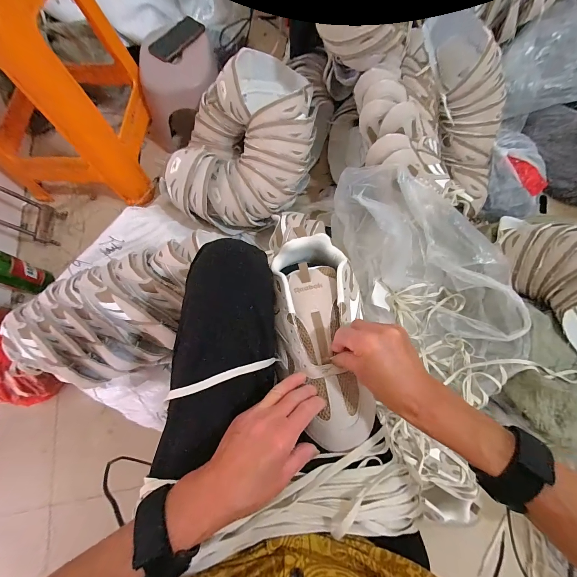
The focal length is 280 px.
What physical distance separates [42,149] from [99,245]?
0.600 meters

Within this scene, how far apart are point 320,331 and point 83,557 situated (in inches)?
10.54

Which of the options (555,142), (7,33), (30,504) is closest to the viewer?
(7,33)

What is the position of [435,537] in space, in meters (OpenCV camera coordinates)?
(0.312, 0.530, 0.594)

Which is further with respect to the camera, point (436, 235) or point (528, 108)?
point (528, 108)

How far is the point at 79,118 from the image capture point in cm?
63.9

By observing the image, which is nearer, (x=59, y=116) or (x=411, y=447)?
(x=411, y=447)

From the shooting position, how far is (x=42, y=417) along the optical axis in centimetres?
63.2

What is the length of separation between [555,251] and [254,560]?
0.709 m

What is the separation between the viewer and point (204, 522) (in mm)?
212

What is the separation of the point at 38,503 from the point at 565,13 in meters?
1.723

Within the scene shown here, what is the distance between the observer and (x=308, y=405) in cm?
27.7

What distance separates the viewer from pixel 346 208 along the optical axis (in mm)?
621

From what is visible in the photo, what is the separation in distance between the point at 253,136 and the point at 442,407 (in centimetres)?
63.6

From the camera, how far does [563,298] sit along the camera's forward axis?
565mm

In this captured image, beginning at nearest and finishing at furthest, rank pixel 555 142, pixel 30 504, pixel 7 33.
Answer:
pixel 7 33 < pixel 30 504 < pixel 555 142

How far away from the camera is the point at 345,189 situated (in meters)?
0.611

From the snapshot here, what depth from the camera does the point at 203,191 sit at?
0.620m

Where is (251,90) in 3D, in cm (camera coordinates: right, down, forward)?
(-9.3, -49.6, 69.9)

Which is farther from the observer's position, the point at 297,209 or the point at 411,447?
the point at 297,209

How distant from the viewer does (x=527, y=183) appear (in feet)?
2.440

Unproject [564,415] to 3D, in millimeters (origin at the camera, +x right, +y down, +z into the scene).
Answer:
(493, 227, 499)

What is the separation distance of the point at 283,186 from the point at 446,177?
378mm
